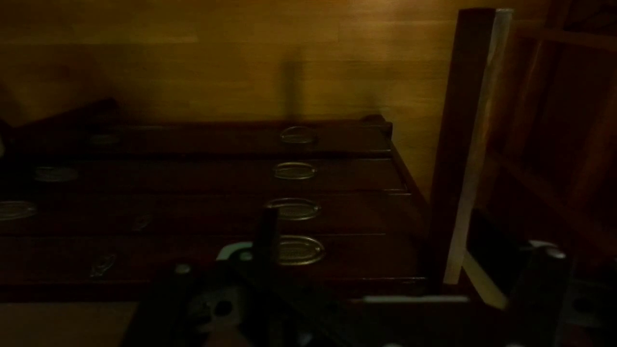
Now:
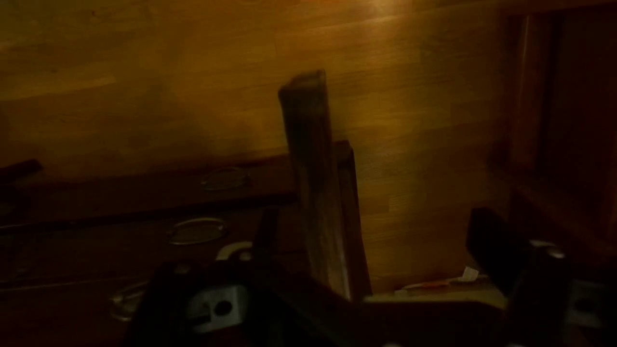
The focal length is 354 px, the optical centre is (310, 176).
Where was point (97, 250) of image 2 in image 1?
[223, 176]
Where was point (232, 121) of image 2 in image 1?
[291, 88]
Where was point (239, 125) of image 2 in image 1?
[296, 91]
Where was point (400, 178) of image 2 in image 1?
[417, 151]
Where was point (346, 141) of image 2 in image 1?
[380, 116]
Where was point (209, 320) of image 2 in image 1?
on the gripper
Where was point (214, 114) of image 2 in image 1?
[276, 80]
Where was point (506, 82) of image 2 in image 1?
[512, 85]
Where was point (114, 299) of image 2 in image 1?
[265, 205]
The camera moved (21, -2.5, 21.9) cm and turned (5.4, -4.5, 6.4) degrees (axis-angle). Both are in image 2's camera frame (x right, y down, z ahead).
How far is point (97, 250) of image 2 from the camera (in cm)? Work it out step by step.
In image 1: (223, 176)
Lens distortion: small
With the camera's turn undone = (223, 176) rotated by (-5.4, 4.5, -6.4) degrees = (254, 217)
Disparity in x = 254 − 97 = 157 px
Pixels from centre = 254 − 310 = -56 px
Depth = (focal length × move right − pixels from centre × move ahead) ÷ disparity = (354 × 21 − (-56) × 21.9) ÷ 157 = (7434 − (-1226.4)) ÷ 157 = 8660.4 ÷ 157 = 55.2 cm
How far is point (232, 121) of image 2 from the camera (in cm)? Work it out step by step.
In image 1: (291, 88)
Lens distortion: small
With the camera's turn undone = (291, 88) rotated by (-5.4, 4.5, -6.4) degrees = (311, 124)
Disparity in x = 311 − 232 = 79 px
Pixels from centre = 311 − 310 = 1 px
Depth = (focal length × move right − pixels from centre × move ahead) ÷ disparity = (354 × 21 − 1 × 21.9) ÷ 79 = (7434 − 21.9) ÷ 79 = 7412.1 ÷ 79 = 93.8 cm
